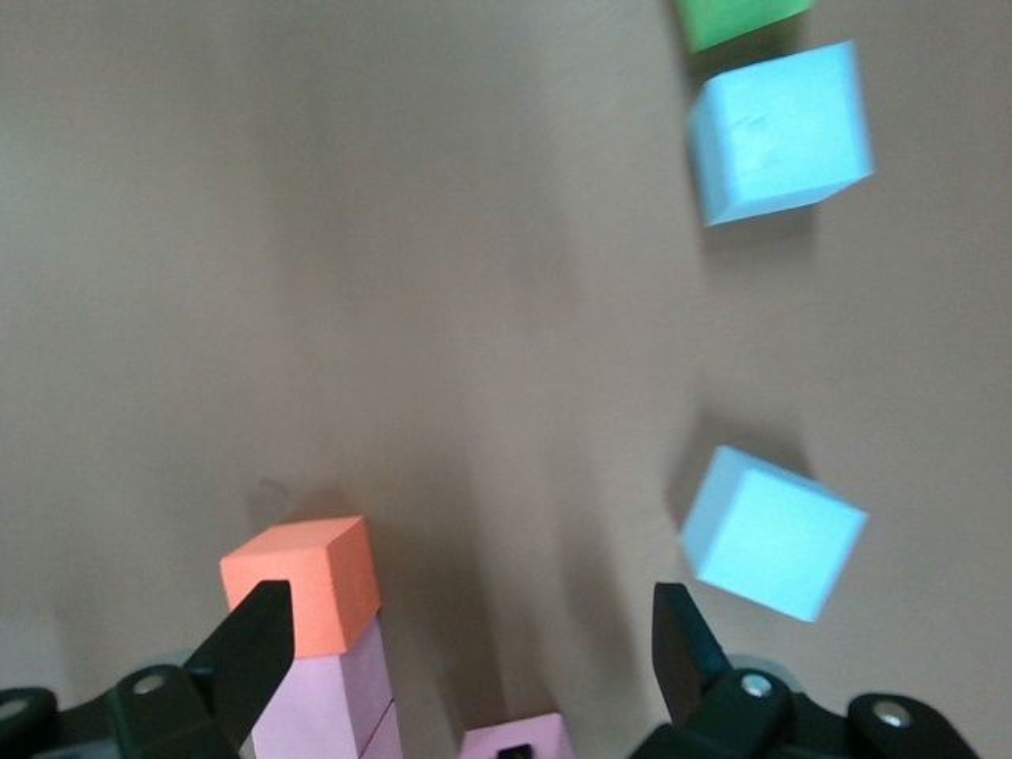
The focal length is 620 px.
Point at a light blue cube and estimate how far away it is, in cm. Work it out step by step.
Pixel: (767, 536)
Opposite edges: (695, 504), (842, 566)
Size in pixels = √((842 - 695)² + (566 - 504)²) = 160 px
True size ≈ 7.9 cm
Depth = focal length × true size / size in pixels = 620 × 7.9 / 160 = 30.6 cm
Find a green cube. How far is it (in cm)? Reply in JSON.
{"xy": [718, 24], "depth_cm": 30.9}
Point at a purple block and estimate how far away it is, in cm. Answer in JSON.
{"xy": [546, 734], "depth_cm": 36.2}
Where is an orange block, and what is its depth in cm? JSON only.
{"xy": [321, 554], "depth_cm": 32.6}
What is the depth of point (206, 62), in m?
0.367
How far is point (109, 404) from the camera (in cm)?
39.5
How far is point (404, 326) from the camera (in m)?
0.368
